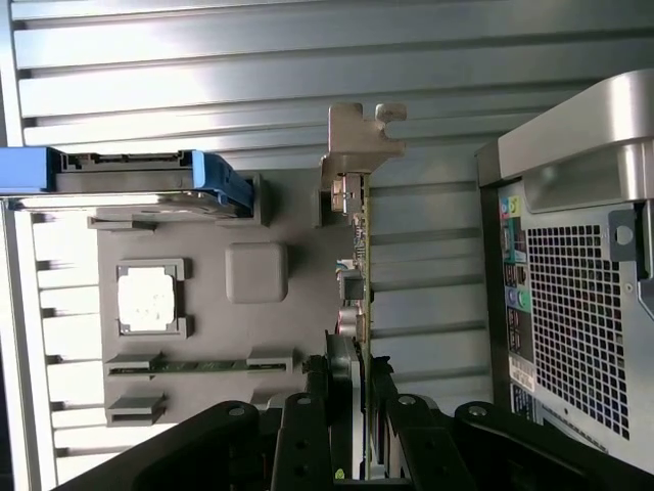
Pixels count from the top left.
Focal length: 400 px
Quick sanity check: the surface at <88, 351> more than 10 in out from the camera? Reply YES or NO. YES
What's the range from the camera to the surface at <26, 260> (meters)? 0.337 m.
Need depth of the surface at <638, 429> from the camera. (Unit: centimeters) The depth is 19.5 cm.
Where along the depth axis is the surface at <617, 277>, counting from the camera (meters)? I'd estimate 0.204 m.
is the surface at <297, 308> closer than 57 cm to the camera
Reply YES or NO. YES
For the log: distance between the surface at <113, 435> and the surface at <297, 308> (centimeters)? It comes to 19.4 cm.
